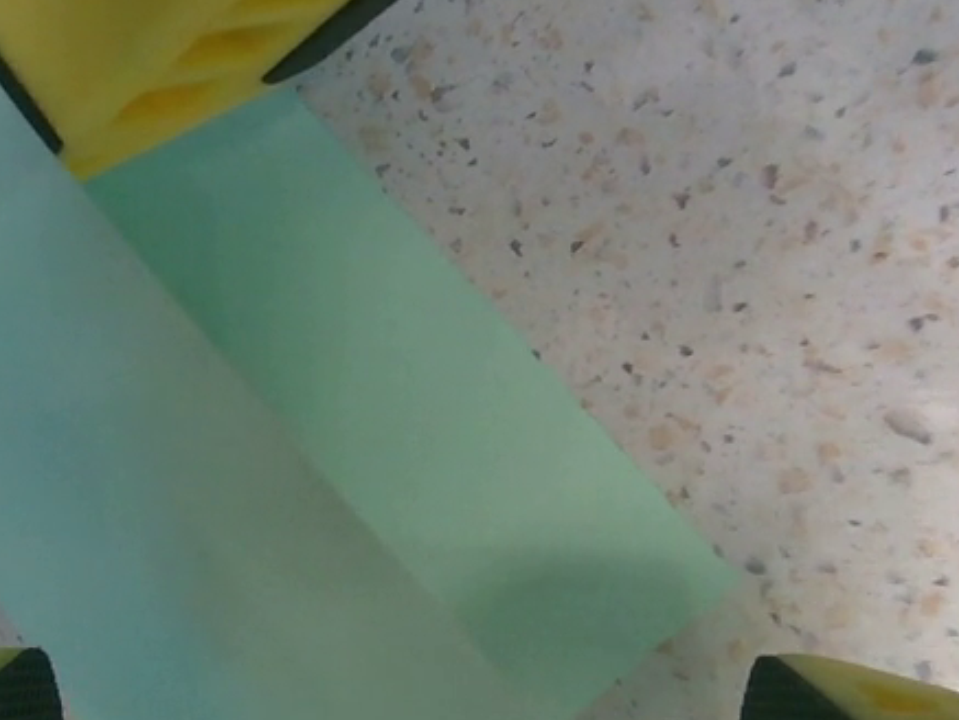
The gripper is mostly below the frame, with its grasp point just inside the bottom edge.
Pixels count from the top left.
What's the straight-line gap from fingertip to the paper near (461, 448) in cm? Tell me briefly.
Roughly 4.6 cm.

